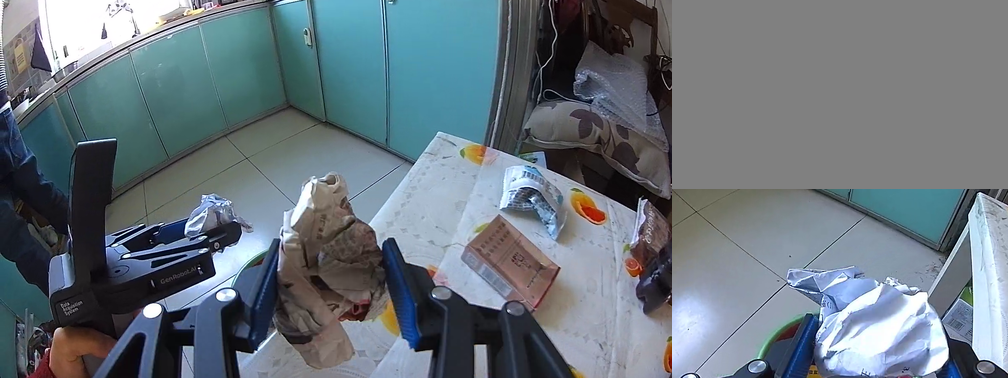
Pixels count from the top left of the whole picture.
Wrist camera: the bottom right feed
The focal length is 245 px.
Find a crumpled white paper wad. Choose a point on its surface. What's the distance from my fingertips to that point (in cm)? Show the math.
Where the fingertips would meet: at (872, 323), depth ≈ 13.1 cm
Crumpled white paper wad: at (879, 329), depth ≈ 8.8 cm
Ahead = object depth - fingertip depth = 8.8 - 13.1 = -4.3 cm
Right of the fingertips ≈ 0.3 cm
Down from the fingertips ≈ -0.9 cm
Straight-line distance = √(ahead² + right² + down²) = √((-4.3)² + 0.3² + (-0.9)²) = 4.4 cm
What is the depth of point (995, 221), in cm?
29.8
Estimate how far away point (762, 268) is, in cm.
71.7
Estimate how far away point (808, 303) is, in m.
0.67
